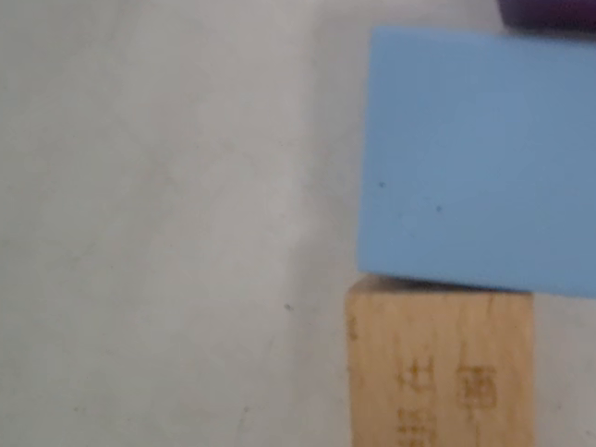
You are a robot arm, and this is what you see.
What distance is the spot at (394, 62) from the camera at? Measure in cm. Return JSON.
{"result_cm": 7.0}
What distance is the tan block at (441, 426) from the camera at? Measure in cm. Return JSON.
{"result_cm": 7.4}
What distance is the spot at (236, 398) from the camera at? Measure in cm. Return JSON.
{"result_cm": 9.9}
What distance is the spot at (415, 175) from the camera at? Measure in cm. Return JSON.
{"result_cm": 7.1}
